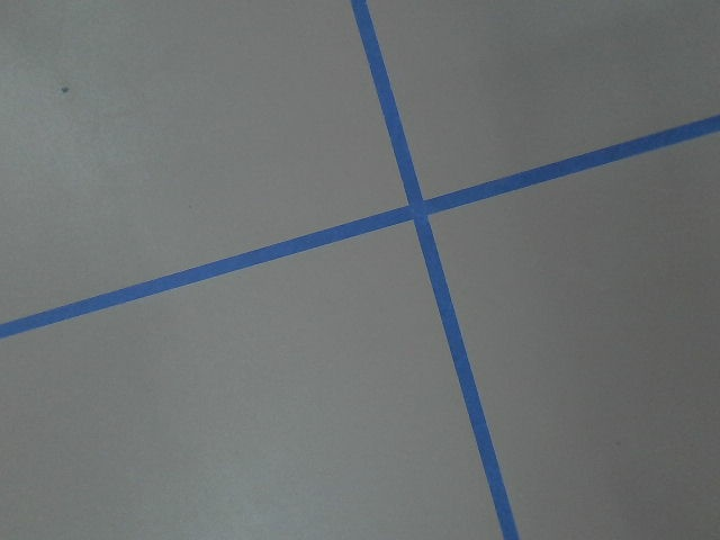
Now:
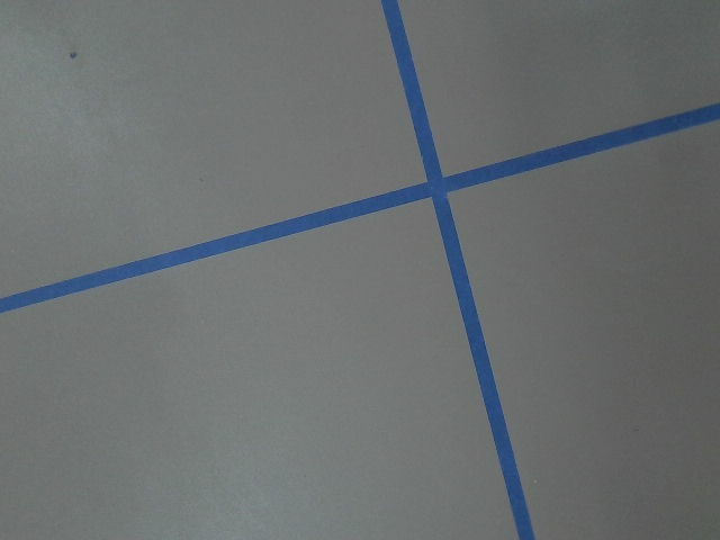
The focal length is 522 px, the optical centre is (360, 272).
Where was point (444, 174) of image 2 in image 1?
[425, 198]
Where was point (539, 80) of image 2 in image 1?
[513, 105]
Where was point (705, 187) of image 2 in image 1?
[677, 205]
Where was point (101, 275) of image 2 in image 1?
[95, 301]
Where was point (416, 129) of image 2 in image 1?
[396, 155]
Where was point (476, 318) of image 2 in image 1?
[459, 337]
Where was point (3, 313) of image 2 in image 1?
[0, 340]
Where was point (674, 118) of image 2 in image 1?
[645, 139]
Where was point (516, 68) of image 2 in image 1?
[491, 94]
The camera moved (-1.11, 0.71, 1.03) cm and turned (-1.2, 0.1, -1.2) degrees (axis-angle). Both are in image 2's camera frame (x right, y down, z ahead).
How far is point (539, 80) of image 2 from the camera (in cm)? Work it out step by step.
Match in image 1: (513, 105)
Lens distortion: small
Corrected for the turn = (513, 105) rotated by (1.2, -0.1, 1.2) degrees = (517, 96)
Disparity in x = 517 - 539 = -22 px
Pixels from centre = 517 - 360 = 157 px
Depth = (focal length * move right - pixels from centre * move ahead) / disparity = (522 * (-1.11) - 157 * 1.03) / (-22) = (-579.42 - 161.71) / (-22) = -741.13 / (-22) = 33.7 cm
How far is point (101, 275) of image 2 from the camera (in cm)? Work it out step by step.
Match in image 1: (95, 301)
Lens distortion: small
Corrected for the turn = (95, 301) rotated by (1.2, -0.1, 1.2) degrees = (94, 285)
Disparity in y = 285 - 275 = 10 px
Pixels from centre = 285 - 272 = 13 px
Depth = (focal length * move down - pixels from centre * move ahead) / disparity = (522 * 0.71 - 13 * 1.03) / 10 = (370.62 - 13.39) / 10 = 357.23 / 10 = 35.7 cm
